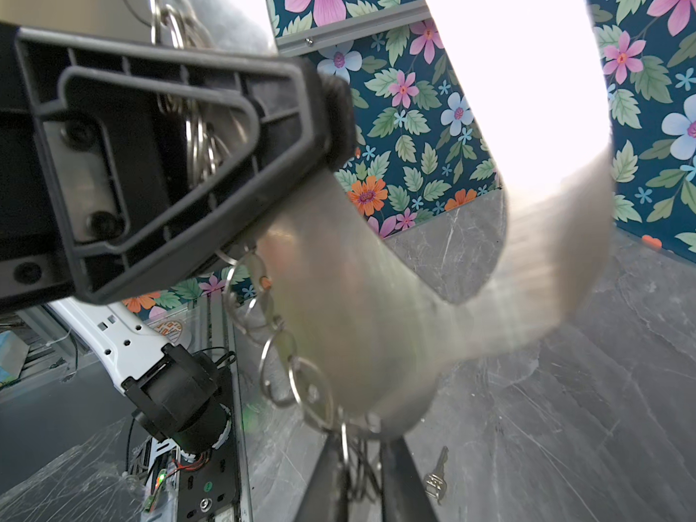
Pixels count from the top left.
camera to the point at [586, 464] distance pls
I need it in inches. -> I'd say 13.6 inches.
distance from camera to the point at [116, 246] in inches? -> That's 3.2 inches.
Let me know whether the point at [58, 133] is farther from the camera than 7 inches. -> No.
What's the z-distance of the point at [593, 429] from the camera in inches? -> I'd estimate 14.5 inches.
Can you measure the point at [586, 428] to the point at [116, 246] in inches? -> Roughly 18.6 inches in a straight line.
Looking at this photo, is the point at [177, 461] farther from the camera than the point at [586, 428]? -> Yes.
